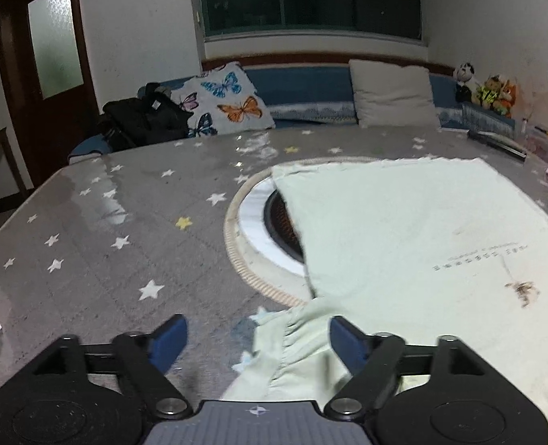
Prompt: Does the sleeve at pixel [293, 351] or the pale shirt at pixel [410, 223] sit farther from the camera?
Response: The pale shirt.

Prompt: Does the surface at [310, 115] or the surface at [379, 54] sit farther from the camera?
Response: The surface at [379, 54].

Prompt: Does the surface at [408, 58] or the surface at [441, 300] sit farther from the camera?
Response: The surface at [408, 58].

Prompt: Does the surface at [438, 70] or the surface at [283, 220] sit farther from the camera?
Response: The surface at [438, 70].

Prompt: Range to the surface at [243, 17]? Round it. Don't use digits.
Response: Two hundred twenty centimetres.

